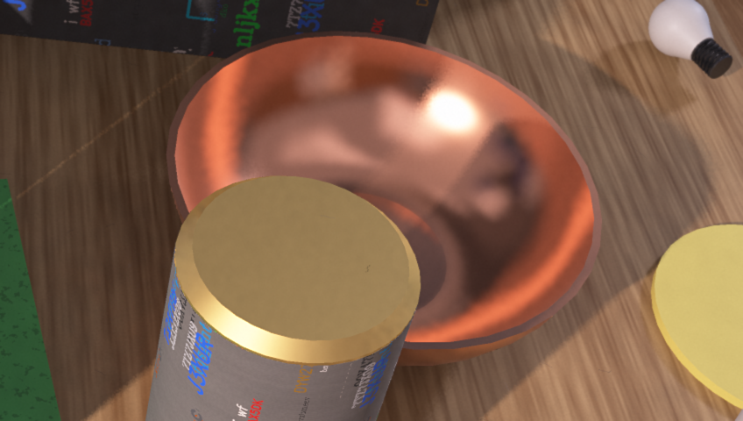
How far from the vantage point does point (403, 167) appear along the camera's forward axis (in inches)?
22.93

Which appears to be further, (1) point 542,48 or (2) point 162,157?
(1) point 542,48

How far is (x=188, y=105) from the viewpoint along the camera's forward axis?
1.722 feet

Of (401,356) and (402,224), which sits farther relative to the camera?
(402,224)

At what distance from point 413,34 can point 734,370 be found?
7.60 inches

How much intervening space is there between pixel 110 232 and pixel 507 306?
0.149m

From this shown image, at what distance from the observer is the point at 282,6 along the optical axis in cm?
60.0

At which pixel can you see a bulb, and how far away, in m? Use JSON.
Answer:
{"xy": [688, 36], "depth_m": 0.668}

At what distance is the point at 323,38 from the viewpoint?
569mm

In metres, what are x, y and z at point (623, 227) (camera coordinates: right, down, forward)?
(0.104, 0.007, 0.598)

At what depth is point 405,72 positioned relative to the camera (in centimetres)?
58.1

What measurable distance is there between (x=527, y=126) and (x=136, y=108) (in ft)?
0.517

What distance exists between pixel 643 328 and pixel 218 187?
0.565ft

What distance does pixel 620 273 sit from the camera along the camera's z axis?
1.898ft

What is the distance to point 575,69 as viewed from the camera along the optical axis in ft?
2.183

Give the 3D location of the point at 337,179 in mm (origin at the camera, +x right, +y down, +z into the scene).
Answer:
(-13, -12, 575)

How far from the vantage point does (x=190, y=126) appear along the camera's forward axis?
0.529 m
